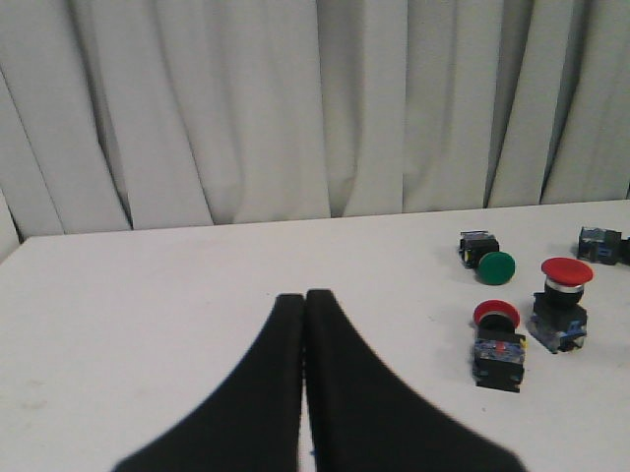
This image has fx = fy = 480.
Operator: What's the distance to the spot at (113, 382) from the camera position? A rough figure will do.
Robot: about 0.44 metres
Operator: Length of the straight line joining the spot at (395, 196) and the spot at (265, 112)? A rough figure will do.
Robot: about 0.22 metres
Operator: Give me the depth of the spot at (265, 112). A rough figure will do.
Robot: about 0.61 metres
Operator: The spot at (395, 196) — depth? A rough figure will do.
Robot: about 0.68 metres
